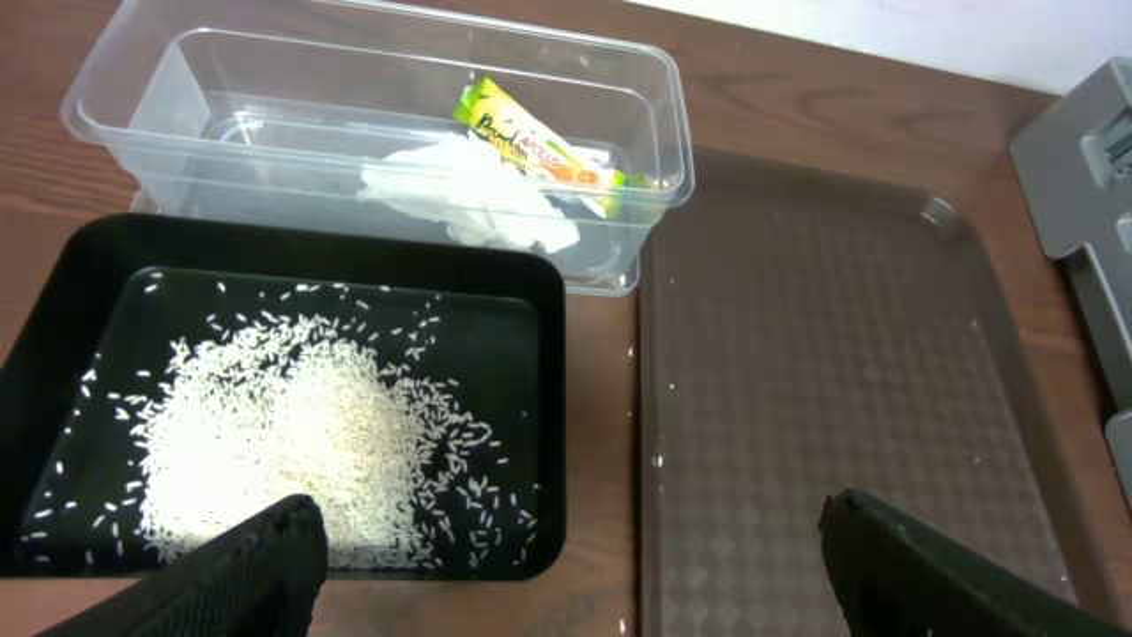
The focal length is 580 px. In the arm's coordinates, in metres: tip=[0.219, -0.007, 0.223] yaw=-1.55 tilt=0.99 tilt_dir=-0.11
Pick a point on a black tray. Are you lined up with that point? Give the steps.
Black tray: at (103, 326)
Where the gripper would land, going straight down: (475, 608)
Offset right in the image ~ -0.221 m
Offset up in the image ~ 0.137 m
Image right, in the arm's axes = (cos(yaw), sin(yaw)) = (cos(-1.55), sin(-1.55)) = (0.021, -1.000)
Image up, in the arm's axes = (-sin(yaw), cos(yaw)) = (1.000, 0.021)
Move = offset right * image right + offset up * image up = -0.221 * (0.021, -1.000) + 0.137 * (1.000, 0.021) = (0.132, 0.224) m
New position = tip + move = (0.219, -0.007) + (0.132, 0.224) = (0.351, 0.217) m
Distance to move = sqrt(0.132**2 + 0.224**2) = 0.260 m
Lined up (within 0.02 m)? 0.260 >= 0.02, so no
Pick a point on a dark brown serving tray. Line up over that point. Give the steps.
Dark brown serving tray: at (835, 374)
Where the gripper would land, going straight down: (475, 608)
Offset right in the image ~ 0.237 m
Offset up in the image ~ 0.152 m
Image right, in the arm's axes = (cos(yaw), sin(yaw)) = (cos(-1.55), sin(-1.55)) = (0.021, -1.000)
Image up, in the arm's axes = (-sin(yaw), cos(yaw)) = (1.000, 0.021)
Move = offset right * image right + offset up * image up = 0.237 * (0.021, -1.000) + 0.152 * (1.000, 0.021) = (0.157, -0.234) m
New position = tip + move = (0.219, -0.007) + (0.157, -0.234) = (0.376, -0.241) m
Distance to move = sqrt(0.157**2 + (-0.234)**2) = 0.282 m
Lined up before moving (within 0.02 m)? 0.282 >= 0.02, so no
